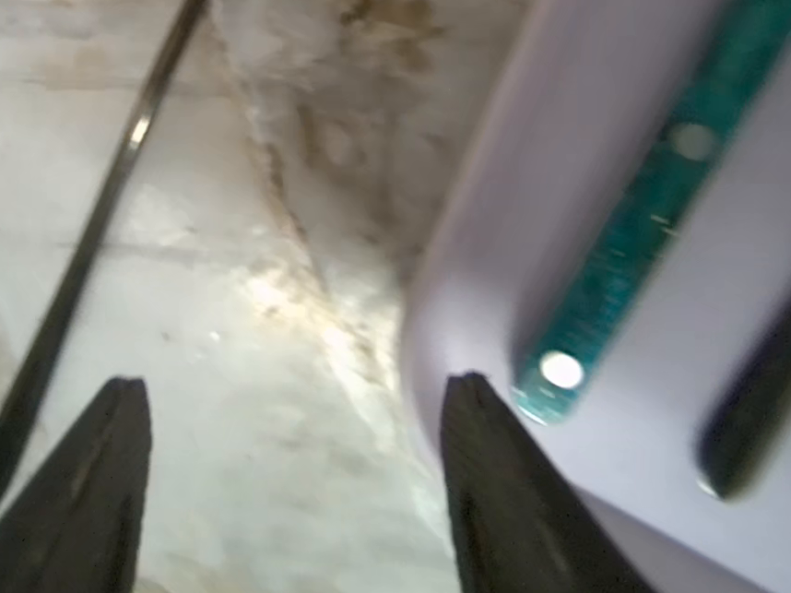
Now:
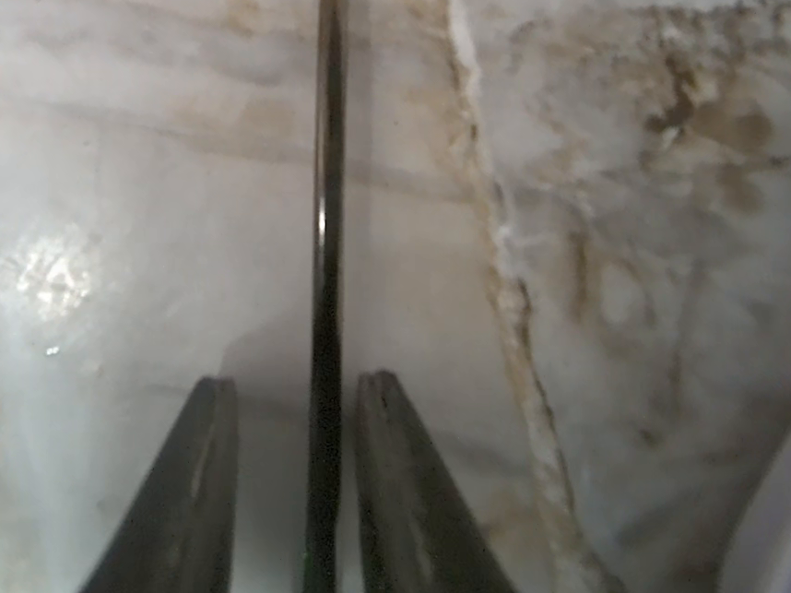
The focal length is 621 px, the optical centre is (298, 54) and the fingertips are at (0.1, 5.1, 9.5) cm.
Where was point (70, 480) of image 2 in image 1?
[17, 306]
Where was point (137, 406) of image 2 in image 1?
[47, 257]
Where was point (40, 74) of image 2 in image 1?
out of view
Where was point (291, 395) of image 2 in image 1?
[137, 239]
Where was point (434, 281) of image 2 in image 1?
[213, 152]
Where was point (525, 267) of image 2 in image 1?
[271, 134]
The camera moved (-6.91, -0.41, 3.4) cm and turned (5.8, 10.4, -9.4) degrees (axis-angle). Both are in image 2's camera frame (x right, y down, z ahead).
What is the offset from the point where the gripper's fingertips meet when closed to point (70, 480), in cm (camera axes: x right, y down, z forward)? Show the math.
Match in image 1: (17, 306)
Lens distortion: small
Corrected for the turn = (17, 306) rotated by (-5.8, -10.4, 9.4) degrees = (-203, 349)
Disparity in x = -203 - 70 = -273 px
Pixels from centre = -203 - 298 = -501 px
Depth = (focal length × move right - pixels from centre × move ahead) / disparity = (621 × (-6.91) - (-501) × 3.4) / (-273) = (-4291.11 - (-1703.4)) / (-273) = -2587.71 / (-273) = 9.5 cm
Right of the camera ≈ -3.5 cm
Down from the camera ≈ 6.1 cm
From the fingertips = (right, down, depth) - fingertips = (-3.5, 6.1, 9.5) - (0.1, 5.1, 9.5) = (-3.6, 1.0, 0.0) cm
Is that point where the fingertips would close? maybe
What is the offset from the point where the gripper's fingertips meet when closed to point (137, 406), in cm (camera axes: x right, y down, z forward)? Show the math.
Match in image 1: (47, 257)
Lens distortion: small
Corrected for the turn = (47, 257) rotated by (-5.8, -10.4, 9.4) degrees = (-151, 294)
Disparity in x = -151 - 137 = -288 px
Pixels from centre = -151 - 298 = -449 px
Depth = (focal length × move right - pixels from centre × move ahead) / disparity = (621 × (-6.91) - (-449) × 3.4) / (-288) = (-4291.11 - (-1526.6)) / (-288) = -2764.51 / (-288) = 9.6 cm
Right of the camera ≈ -2.5 cm
Down from the camera ≈ 5.1 cm
From the fingertips = (right, down, depth) - fingertips = (-2.5, 5.1, 9.6) - (0.1, 5.1, 9.5) = (-2.6, 0.0, 0.1) cm
Is that point where the fingertips would close? maybe
